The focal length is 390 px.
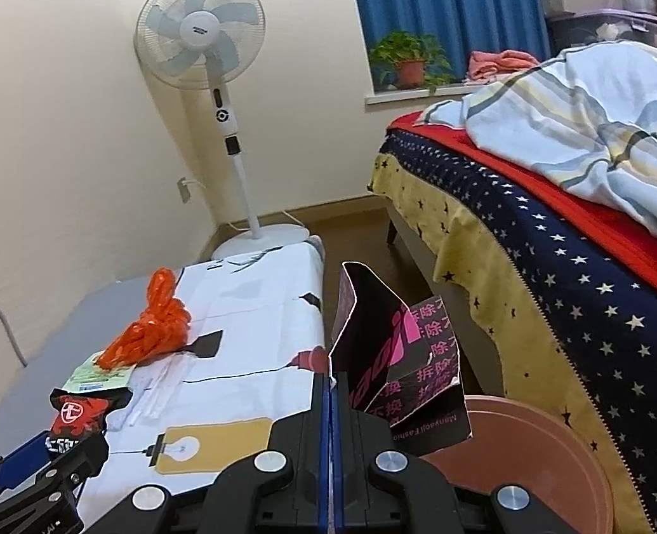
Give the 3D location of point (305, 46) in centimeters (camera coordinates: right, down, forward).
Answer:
(-9.3, -88.8, 139.1)

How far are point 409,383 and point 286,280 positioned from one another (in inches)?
17.92

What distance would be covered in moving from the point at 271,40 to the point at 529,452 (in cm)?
157.1

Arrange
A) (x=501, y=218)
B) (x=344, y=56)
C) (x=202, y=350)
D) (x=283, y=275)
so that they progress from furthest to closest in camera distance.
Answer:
(x=344, y=56)
(x=283, y=275)
(x=202, y=350)
(x=501, y=218)

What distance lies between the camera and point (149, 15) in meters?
0.987

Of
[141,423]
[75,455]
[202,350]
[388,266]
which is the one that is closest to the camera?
[75,455]

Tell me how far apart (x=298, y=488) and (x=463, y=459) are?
1.166ft

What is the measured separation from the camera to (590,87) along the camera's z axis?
435 mm

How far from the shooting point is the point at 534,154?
1.425ft

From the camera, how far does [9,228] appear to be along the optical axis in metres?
0.491

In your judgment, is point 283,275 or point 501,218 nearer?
point 501,218

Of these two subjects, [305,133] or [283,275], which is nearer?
[283,275]

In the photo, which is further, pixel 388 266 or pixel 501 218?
pixel 388 266

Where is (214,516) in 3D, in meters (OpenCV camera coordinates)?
(-0.021, 0.046, 0.060)

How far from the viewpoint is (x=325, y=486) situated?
0.075 meters

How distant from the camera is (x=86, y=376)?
39.7 cm

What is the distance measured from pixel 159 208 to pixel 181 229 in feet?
0.545

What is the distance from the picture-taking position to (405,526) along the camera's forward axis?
61 mm

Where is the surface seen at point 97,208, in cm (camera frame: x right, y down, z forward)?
(-53.5, -14.3, 78.8)

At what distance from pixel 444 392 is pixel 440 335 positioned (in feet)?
0.072

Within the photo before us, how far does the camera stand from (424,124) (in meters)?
0.841

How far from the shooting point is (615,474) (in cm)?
21.0

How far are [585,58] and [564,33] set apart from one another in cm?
193.1
